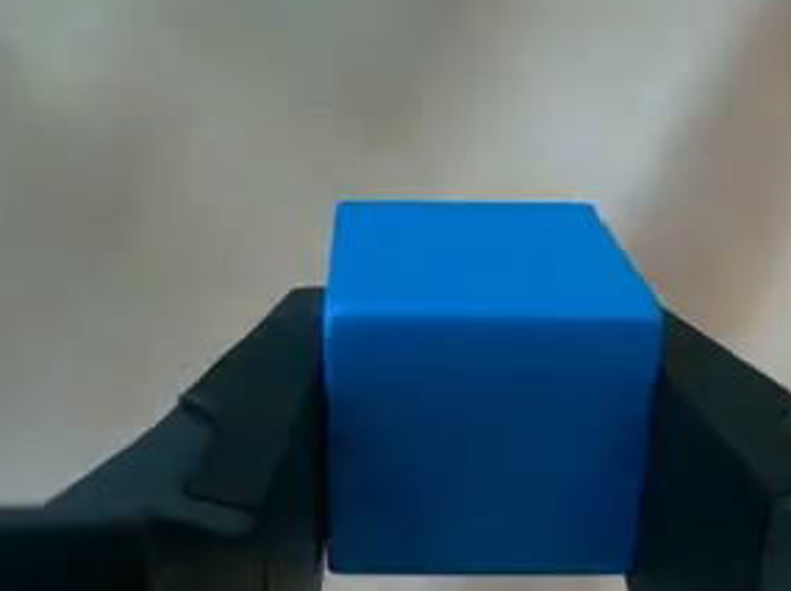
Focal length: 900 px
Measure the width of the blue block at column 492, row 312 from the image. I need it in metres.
0.030
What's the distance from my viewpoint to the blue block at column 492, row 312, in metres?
0.081
